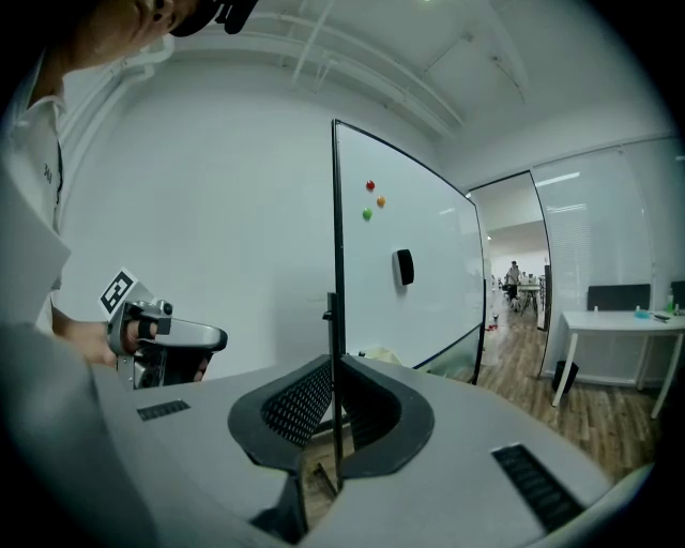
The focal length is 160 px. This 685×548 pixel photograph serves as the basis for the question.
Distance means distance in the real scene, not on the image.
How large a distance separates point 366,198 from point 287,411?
1.624ft

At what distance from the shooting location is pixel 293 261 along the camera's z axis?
0.956m

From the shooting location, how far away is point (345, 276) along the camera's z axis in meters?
0.405

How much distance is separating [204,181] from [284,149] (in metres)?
0.574

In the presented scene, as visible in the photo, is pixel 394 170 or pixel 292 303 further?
pixel 292 303

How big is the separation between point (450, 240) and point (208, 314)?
1.292 m

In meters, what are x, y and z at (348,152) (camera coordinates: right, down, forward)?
(0.020, -0.374, 0.431)

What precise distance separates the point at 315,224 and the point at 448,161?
7.595 feet

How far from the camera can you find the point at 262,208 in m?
0.877

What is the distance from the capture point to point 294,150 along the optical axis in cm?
98.4

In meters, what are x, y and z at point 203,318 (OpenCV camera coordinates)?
(-0.735, 0.238, 0.693)

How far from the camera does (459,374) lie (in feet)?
4.920

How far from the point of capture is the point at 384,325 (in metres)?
0.467

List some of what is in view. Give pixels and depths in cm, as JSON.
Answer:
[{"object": "whiteboard", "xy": [417, 290], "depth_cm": 54.8}]

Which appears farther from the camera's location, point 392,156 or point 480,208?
point 480,208

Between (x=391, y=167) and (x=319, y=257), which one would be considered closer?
(x=391, y=167)

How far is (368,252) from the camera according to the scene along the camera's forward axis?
0.446m

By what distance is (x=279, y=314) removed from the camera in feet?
2.934
